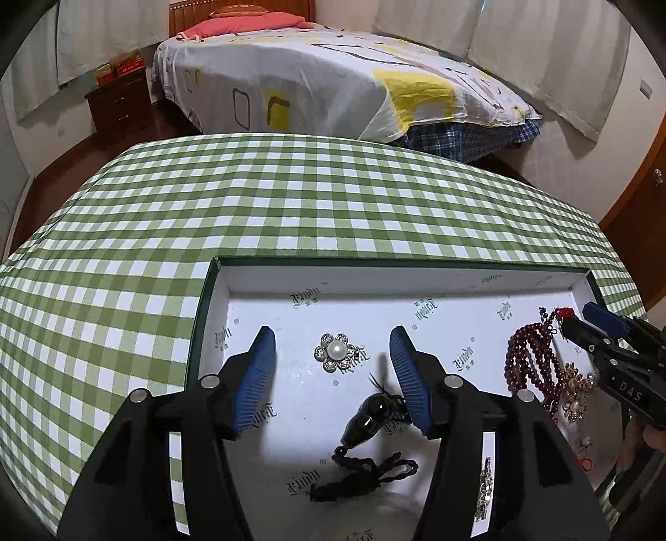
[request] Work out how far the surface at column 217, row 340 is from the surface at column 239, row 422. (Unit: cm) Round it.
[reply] 6
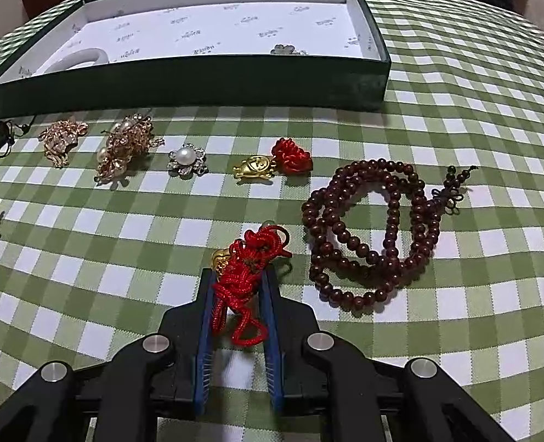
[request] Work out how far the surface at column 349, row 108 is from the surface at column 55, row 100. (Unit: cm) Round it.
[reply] 21
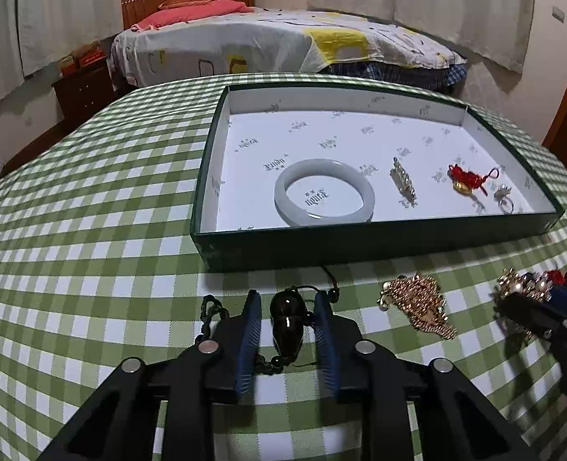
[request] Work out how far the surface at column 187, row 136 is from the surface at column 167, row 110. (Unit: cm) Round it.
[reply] 14
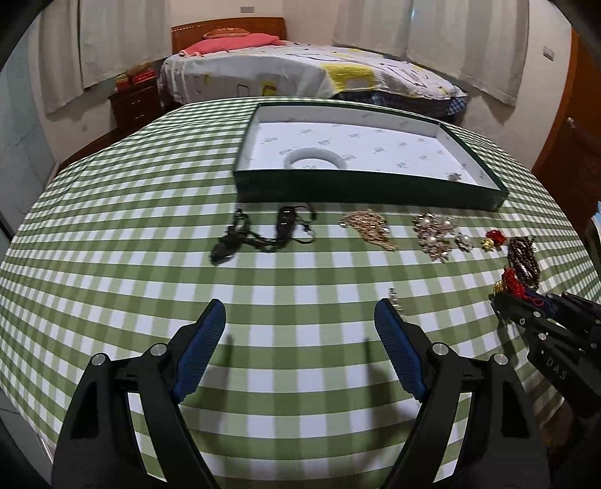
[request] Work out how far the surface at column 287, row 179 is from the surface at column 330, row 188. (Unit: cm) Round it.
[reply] 4
